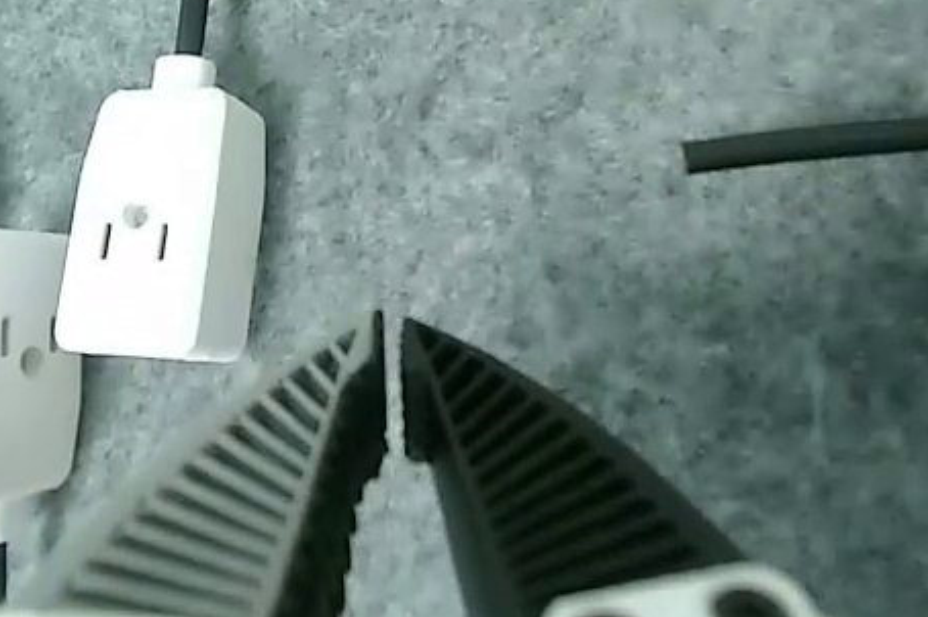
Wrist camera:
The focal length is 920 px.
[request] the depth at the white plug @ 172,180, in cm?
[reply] 16.7 centimeters
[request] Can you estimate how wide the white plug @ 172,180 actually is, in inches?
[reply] 1.3 inches
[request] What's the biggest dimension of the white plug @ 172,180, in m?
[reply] 0.056 meters
